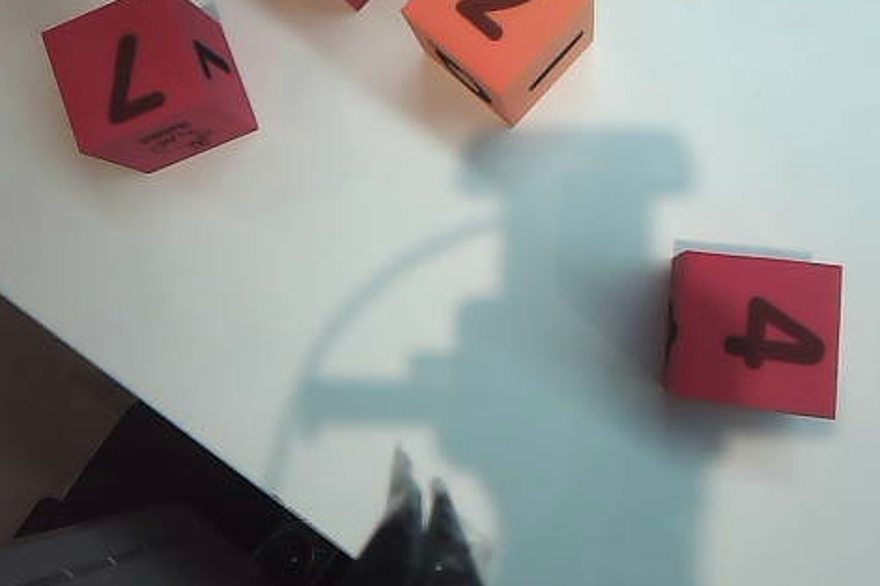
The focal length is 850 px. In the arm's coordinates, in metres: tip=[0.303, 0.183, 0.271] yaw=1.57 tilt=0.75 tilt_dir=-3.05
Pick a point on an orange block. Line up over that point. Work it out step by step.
Orange block: pixel (501, 13)
Where the gripper would land: (538, 402)
Offset right in the image ≈ -0.012 m
Offset up in the image ≈ 0.138 m
Image right, in the arm's axes = (cos(yaw), sin(yaw)) = (cos(1.57), sin(1.57)) = (0.001, 1.000)
Image up, in the arm's axes = (-sin(yaw), cos(yaw)) = (-1.000, 0.001)
Move = offset right * image right + offset up * image up = -0.012 * (0.001, 1.000) + 0.138 * (-1.000, 0.001) = (-0.138, -0.012) m
Target = tip + move = (0.303, 0.183) + (-0.138, -0.012) = (0.165, 0.171) m
Distance to move = sqrt((-0.138)^2 + (-0.012)^2) = 0.139 m
Lined up already (within 0.02 m)? 0.139 >= 0.02, so no
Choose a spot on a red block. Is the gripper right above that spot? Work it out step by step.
Red block: pixel (144, 69)
Where the gripper would land: (538, 402)
Offset right in the image ≈ -0.143 m
Offset up in the image ≈ 0.118 m
Image right, in the arm's axes = (cos(yaw), sin(yaw)) = (cos(1.57), sin(1.57)) = (0.001, 1.000)
Image up, in the arm's axes = (-sin(yaw), cos(yaw)) = (-1.000, 0.001)
Move = offset right * image right + offset up * image up = -0.143 * (0.001, 1.000) + 0.118 * (-1.000, 0.001) = (-0.118, -0.143) m
Target = tip + move = (0.303, 0.183) + (-0.118, -0.143) = (0.185, 0.040) m
Distance to move = sqrt((-0.118)^2 + (-0.143)^2) = 0.185 m
Lined up (within 0.02 m)? 0.185 >= 0.02, so no
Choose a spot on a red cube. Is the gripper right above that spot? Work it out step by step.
Red cube: pixel (755, 321)
Where the gripper would land: (538, 402)
Offset right in the image ≈ 0.074 m
Offset up in the image ≈ 0.031 m
Image right, in the arm's axes = (cos(yaw), sin(yaw)) = (cos(1.57), sin(1.57)) = (0.001, 1.000)
Image up, in the arm's axes = (-sin(yaw), cos(yaw)) = (-1.000, 0.001)
Move = offset right * image right + offset up * image up = 0.074 * (0.001, 1.000) + 0.031 * (-1.000, 0.001) = (-0.031, 0.074) m
Target = tip + move = (0.303, 0.183) + (-0.031, 0.074) = (0.272, 0.257) m
Distance to move = sqrt((-0.031)^2 + 0.074^2) = 0.080 m
Lined up (within 0.02 m)? 0.080 >= 0.02, so no
